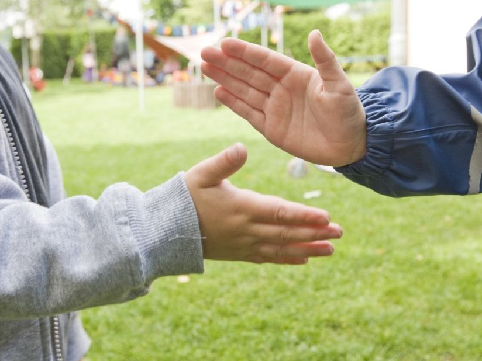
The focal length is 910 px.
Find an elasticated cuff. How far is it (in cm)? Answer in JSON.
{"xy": [374, 139], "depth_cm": 75.9}
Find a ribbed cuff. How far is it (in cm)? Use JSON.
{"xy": [167, 231], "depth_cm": 67.6}
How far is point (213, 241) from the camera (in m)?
0.704
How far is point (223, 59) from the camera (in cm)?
77.4
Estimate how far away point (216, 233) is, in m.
0.699
